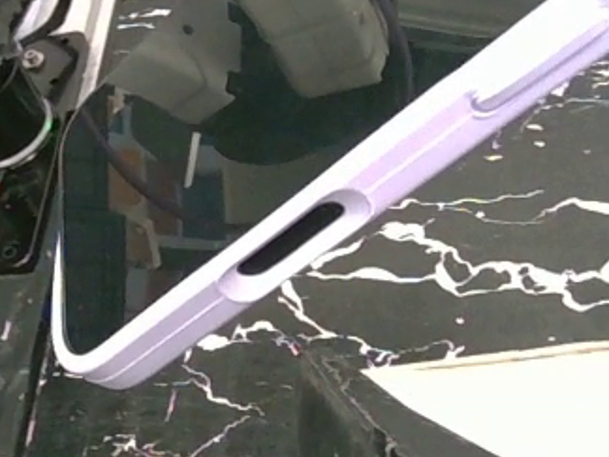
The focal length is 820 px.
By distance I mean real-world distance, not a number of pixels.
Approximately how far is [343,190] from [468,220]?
32.0 centimetres

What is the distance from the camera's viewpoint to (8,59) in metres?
0.45

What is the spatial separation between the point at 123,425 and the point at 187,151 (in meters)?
0.27

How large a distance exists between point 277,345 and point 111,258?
0.26 meters

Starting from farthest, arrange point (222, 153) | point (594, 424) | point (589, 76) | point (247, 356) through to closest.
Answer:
point (589, 76) > point (247, 356) > point (594, 424) > point (222, 153)

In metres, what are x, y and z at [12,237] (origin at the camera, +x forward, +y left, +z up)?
(0.458, 0.171, -0.005)

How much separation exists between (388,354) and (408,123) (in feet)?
0.95

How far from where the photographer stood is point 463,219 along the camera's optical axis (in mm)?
423

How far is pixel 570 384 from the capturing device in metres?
0.36

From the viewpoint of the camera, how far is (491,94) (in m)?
0.10

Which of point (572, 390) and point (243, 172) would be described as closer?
point (243, 172)

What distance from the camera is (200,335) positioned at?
0.13m

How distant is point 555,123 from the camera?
449 millimetres

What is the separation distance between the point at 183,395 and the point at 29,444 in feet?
0.27

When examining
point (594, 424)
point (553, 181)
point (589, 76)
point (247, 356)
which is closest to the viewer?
point (594, 424)

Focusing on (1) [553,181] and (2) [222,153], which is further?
(1) [553,181]

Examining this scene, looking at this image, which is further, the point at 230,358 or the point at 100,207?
the point at 230,358

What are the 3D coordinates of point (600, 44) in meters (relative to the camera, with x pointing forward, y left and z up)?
(0.099, -0.033, 0.021)

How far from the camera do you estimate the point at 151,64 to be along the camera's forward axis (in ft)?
0.54

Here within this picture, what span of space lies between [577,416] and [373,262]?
0.386 feet

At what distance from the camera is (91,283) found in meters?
0.14

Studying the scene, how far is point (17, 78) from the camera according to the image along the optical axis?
0.46m

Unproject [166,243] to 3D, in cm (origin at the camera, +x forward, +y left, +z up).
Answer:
(13.0, 2.3, -0.2)
